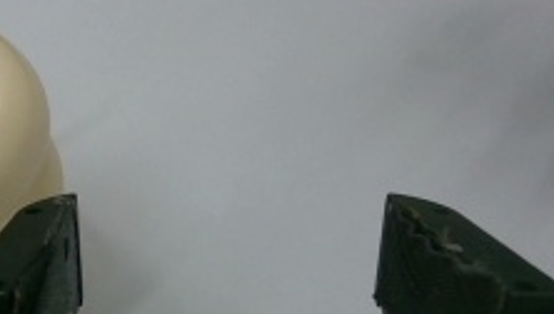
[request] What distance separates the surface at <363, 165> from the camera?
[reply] 0.30 m
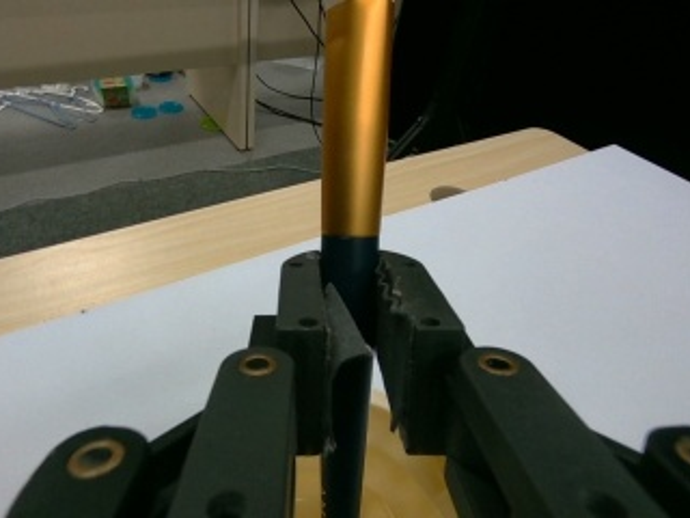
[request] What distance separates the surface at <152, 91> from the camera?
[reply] 1.98 m
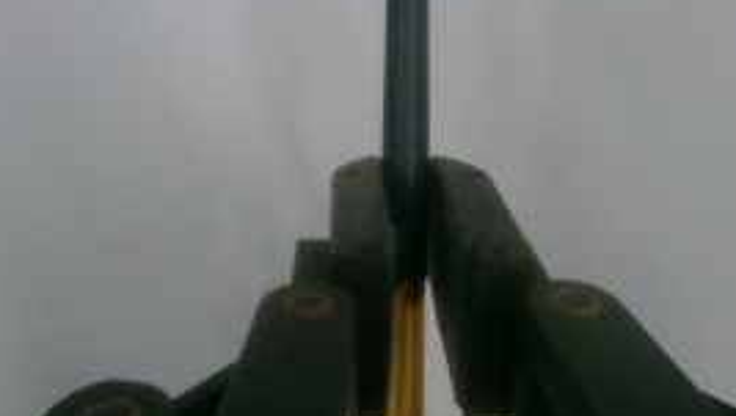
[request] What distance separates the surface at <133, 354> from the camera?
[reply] 0.18 m
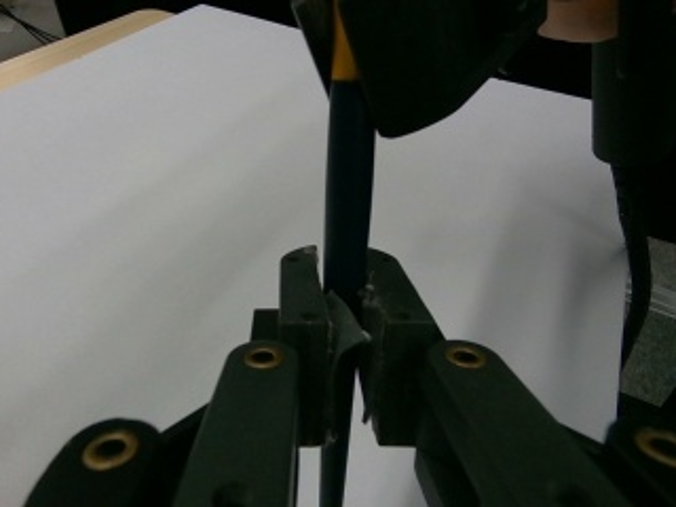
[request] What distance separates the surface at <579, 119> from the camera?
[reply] 0.44 m
